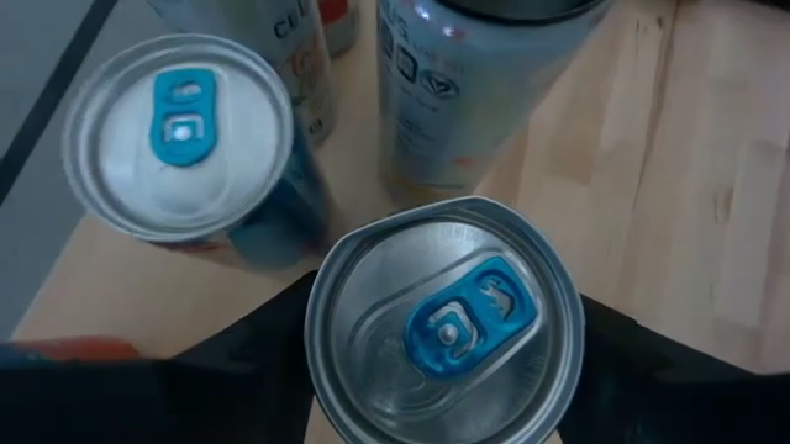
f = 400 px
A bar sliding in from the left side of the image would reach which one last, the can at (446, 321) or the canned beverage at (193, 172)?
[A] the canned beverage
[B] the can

[B]

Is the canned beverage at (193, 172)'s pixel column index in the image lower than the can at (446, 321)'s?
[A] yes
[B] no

[A]

